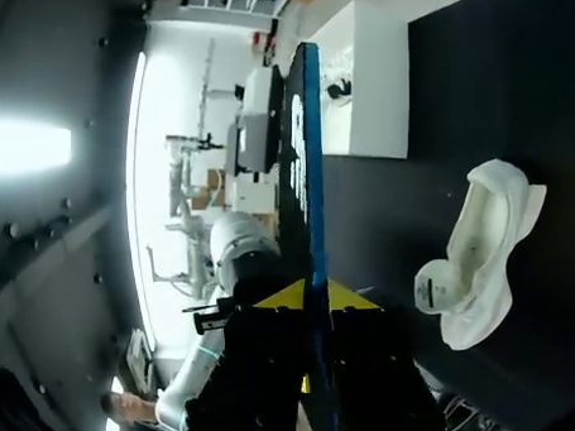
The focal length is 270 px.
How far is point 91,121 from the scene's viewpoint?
355.8cm

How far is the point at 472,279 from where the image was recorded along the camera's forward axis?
0.900ft

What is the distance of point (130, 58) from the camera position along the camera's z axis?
3.538 m

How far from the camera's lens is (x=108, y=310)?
4.408 meters

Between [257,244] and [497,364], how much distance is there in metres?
0.415

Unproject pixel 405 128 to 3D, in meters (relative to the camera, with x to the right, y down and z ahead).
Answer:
(0.228, -0.168, 0.466)

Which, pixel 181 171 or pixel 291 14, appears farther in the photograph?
pixel 291 14

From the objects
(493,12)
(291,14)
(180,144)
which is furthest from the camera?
(291,14)

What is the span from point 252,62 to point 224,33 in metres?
0.797

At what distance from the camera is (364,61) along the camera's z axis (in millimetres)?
405

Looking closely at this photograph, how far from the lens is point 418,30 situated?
39.6 centimetres

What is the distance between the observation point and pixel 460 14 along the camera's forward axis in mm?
292

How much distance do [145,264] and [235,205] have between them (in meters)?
2.389

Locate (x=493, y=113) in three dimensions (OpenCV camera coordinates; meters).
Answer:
(0.303, -0.144, 0.287)

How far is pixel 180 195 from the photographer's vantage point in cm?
157.4

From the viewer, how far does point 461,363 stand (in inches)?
13.50

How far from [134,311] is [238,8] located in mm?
6255

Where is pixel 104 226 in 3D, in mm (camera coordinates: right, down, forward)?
(-3487, 320, 4219)

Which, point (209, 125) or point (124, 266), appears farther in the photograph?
point (124, 266)

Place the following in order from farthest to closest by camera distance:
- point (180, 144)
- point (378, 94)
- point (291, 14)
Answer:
point (291, 14), point (180, 144), point (378, 94)

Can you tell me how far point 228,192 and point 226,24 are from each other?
119.35 inches

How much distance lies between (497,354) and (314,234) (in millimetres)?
413

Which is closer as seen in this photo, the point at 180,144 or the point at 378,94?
the point at 378,94
